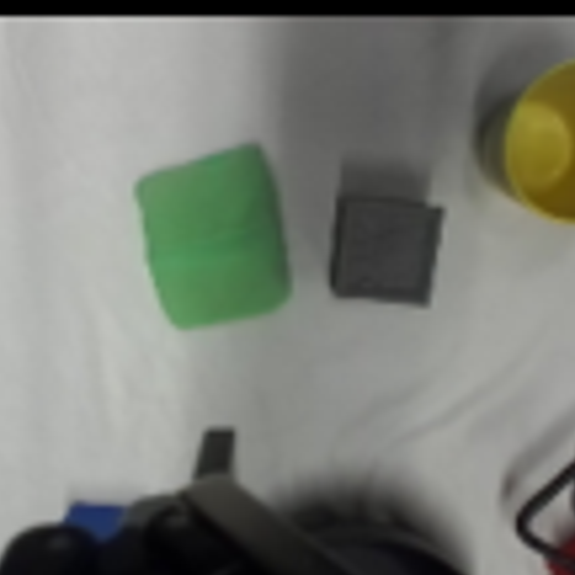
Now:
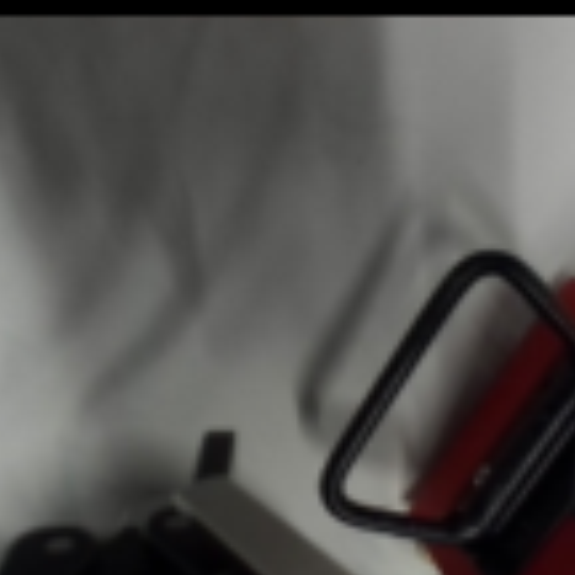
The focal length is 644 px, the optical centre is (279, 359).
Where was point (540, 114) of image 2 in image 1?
out of view
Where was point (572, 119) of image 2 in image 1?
out of view
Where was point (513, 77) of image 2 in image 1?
out of view
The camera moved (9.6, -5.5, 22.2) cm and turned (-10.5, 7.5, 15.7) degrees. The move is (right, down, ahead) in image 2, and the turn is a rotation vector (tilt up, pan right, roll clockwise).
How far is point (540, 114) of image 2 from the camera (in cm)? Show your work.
In image 1: out of view, so can't triangulate
Estimated depth: about 22.8 cm
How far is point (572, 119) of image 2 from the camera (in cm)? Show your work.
In image 1: out of view, so can't triangulate
Estimated depth: about 23.2 cm
